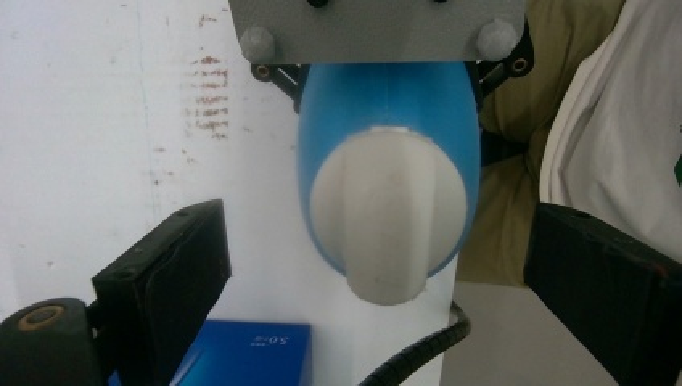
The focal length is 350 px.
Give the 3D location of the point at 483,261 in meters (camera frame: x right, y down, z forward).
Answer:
(0.179, 0.086, 0.441)

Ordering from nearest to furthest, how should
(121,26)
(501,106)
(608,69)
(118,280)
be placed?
(118,280), (121,26), (608,69), (501,106)

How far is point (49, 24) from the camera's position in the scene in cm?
30.6

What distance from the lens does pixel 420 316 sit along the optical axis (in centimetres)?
35.3

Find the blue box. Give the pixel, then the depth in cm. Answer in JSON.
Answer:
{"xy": [242, 354], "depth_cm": 31.5}

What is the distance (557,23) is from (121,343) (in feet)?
1.519

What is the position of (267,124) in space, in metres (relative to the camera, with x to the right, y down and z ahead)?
(-0.067, -0.063, 0.318)

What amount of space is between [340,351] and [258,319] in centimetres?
9.2

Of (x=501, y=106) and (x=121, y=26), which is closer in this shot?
(x=121, y=26)

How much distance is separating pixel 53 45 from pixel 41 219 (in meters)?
0.168

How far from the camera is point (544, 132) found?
40.9 centimetres

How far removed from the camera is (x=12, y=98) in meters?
0.321

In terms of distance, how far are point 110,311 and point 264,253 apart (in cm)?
28.8

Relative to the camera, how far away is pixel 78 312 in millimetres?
59

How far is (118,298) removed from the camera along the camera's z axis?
6.1cm

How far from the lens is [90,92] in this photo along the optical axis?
1.041 feet

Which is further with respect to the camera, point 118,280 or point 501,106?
point 501,106

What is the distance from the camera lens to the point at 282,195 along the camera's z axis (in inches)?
13.06
